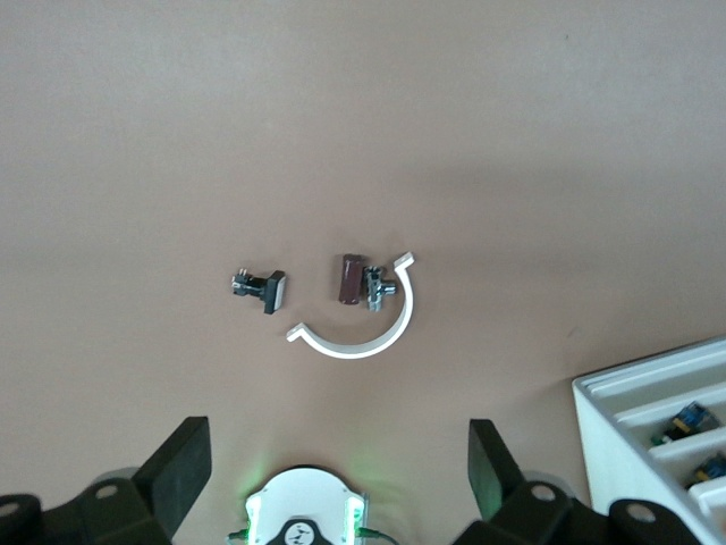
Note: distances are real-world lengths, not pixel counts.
How distant is the spot at (663,352) from the spot at (396,73)?
56.1 cm
Based on this photo, what's the distance between the spot at (28,318) and the spot at (609,200)?
78.0 cm
please estimate depth for the spot at (609,200)
56.6 cm
Given 30 cm, is the spot at (396,73) nearer the camera than that?
no
